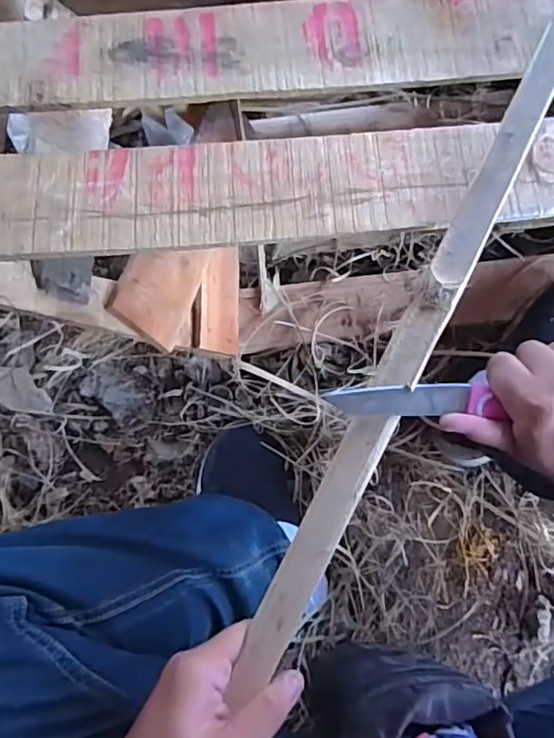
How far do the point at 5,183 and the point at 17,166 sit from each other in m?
0.015

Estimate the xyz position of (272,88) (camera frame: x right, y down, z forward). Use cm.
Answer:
(-0.3, -21.1, 43.0)

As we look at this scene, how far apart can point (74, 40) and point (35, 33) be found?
3.2cm

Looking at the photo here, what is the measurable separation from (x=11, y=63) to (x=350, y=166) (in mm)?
269

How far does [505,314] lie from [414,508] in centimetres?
26.6

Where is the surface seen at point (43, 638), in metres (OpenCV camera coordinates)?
(-0.135, 0.156, 0.358)

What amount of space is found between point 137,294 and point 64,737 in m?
0.357

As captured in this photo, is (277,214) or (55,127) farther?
(55,127)

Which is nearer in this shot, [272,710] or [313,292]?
[272,710]

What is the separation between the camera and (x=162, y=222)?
403 mm

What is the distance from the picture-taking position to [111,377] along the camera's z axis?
0.752 meters

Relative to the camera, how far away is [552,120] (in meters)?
0.413

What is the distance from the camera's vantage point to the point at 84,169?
0.414m

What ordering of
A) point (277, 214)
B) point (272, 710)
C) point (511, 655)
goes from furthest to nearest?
point (511, 655), point (277, 214), point (272, 710)

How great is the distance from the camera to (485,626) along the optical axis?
0.677m

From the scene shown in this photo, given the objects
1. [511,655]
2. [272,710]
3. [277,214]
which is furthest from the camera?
[511,655]

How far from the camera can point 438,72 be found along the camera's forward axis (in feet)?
1.398

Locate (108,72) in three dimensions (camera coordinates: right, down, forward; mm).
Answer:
(-127, -226, 439)

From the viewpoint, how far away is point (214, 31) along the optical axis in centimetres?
44.2

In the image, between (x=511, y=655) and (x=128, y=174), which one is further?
(x=511, y=655)

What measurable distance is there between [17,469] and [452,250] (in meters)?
0.557

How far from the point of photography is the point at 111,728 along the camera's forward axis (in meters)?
0.370

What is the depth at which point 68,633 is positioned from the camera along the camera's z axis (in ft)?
1.234
